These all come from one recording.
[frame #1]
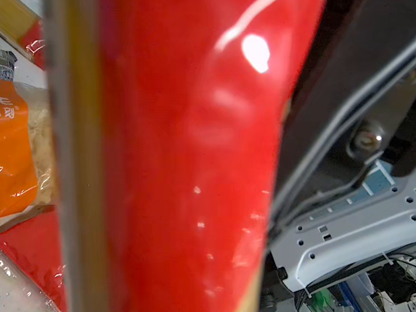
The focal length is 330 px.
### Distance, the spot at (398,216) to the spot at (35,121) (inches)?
15.8 in.

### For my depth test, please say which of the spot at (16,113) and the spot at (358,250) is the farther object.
The spot at (358,250).

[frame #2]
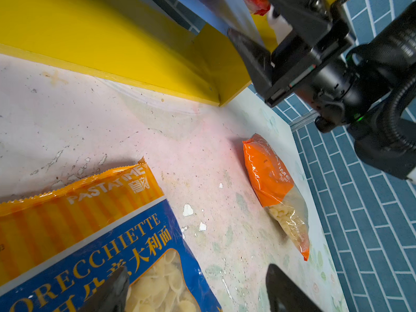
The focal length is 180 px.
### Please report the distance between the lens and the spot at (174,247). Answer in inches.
7.1 in.

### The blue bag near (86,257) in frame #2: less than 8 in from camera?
Yes.

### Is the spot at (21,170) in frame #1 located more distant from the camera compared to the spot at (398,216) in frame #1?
No.

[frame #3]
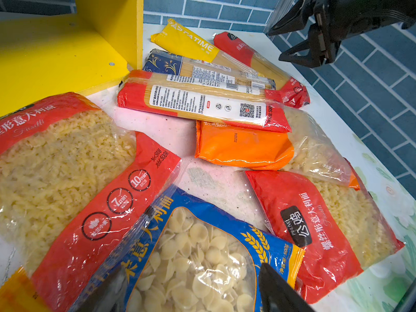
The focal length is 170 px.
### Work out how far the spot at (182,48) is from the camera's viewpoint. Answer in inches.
16.2 in.

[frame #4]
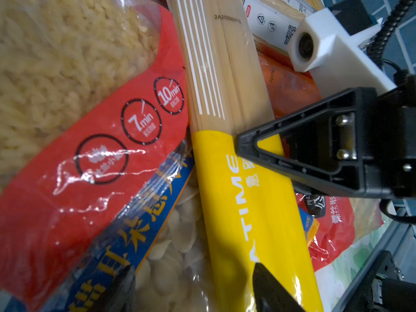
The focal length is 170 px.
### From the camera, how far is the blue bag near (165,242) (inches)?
4.1 in.

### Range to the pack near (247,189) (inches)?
4.6 in.

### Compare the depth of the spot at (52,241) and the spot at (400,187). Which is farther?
The spot at (400,187).

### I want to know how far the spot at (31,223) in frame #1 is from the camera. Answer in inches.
12.3 in.

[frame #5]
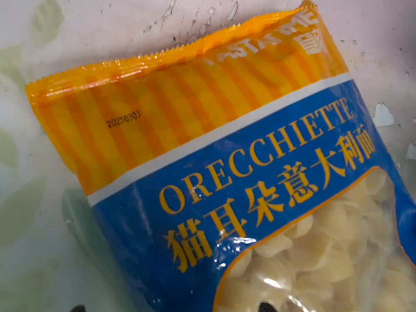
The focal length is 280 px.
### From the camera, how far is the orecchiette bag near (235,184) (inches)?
5.0 in.

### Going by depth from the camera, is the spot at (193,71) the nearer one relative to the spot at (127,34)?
Yes.

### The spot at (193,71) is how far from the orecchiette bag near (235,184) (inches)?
2.2 in.

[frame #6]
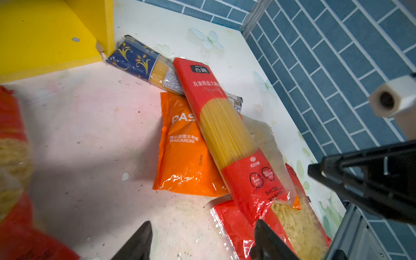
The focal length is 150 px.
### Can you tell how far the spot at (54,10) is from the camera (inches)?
9.5 in.

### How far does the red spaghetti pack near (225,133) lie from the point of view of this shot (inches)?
8.8 in.

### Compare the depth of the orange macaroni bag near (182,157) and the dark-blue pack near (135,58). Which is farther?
The dark-blue pack.

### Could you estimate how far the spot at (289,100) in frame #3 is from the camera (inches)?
18.0 in.

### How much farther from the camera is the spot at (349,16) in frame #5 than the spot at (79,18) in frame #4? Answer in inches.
5.5 in.

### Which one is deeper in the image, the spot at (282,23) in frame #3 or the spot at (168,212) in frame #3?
The spot at (282,23) in frame #3.

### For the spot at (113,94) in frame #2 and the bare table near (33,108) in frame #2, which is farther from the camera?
The spot at (113,94) in frame #2.

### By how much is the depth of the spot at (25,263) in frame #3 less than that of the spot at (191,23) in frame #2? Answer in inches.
15.1 in.

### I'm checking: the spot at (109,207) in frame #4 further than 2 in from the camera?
Yes.

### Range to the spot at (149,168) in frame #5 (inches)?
4.7 in.

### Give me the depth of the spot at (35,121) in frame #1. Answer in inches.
13.6 in.

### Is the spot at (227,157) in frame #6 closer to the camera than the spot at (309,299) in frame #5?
No.

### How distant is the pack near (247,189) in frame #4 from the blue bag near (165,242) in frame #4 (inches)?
2.4 in.

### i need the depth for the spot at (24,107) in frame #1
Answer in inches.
13.2 in.

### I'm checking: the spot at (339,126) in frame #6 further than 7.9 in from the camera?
Yes.

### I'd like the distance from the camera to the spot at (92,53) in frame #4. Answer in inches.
3.8 in.

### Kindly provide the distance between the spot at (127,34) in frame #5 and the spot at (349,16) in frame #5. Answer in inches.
6.9 in.

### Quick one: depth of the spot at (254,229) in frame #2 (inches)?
14.3 in.

